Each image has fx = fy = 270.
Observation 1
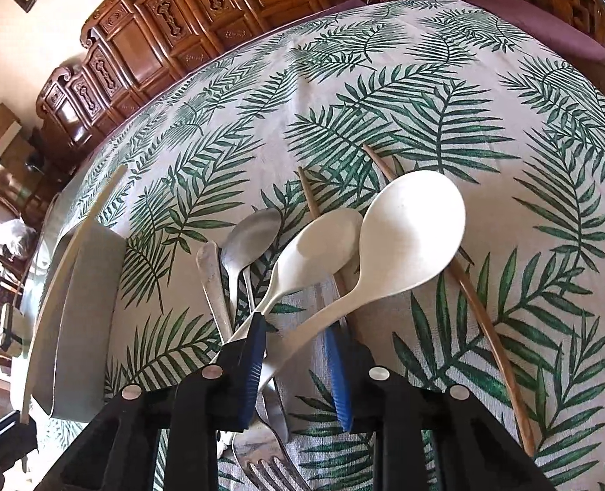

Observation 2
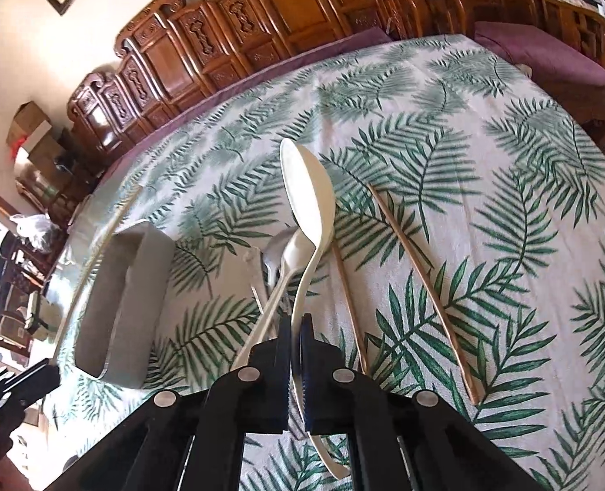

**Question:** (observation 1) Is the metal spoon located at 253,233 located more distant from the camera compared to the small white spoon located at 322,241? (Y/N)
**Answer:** Y.

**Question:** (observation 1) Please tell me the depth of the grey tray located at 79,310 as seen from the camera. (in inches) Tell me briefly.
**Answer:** Looks like 6.7 inches.

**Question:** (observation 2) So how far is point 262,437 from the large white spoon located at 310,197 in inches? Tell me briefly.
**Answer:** I get 6.8 inches.

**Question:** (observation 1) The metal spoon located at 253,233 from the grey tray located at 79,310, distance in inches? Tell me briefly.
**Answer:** Best guess: 6.9 inches.

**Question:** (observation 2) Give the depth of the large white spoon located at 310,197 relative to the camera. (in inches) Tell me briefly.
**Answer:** Roughly 5.3 inches from the viewpoint.

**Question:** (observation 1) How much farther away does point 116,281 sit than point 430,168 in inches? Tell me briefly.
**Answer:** Roughly 2.9 inches farther from the camera.

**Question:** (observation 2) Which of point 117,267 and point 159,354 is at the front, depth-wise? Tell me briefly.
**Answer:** Pretty sure it's point 159,354.

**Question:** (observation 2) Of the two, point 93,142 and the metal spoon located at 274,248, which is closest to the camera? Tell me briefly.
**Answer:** That's the metal spoon located at 274,248.

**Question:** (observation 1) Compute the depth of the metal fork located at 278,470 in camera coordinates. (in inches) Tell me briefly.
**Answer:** 3.9 inches, roughly.

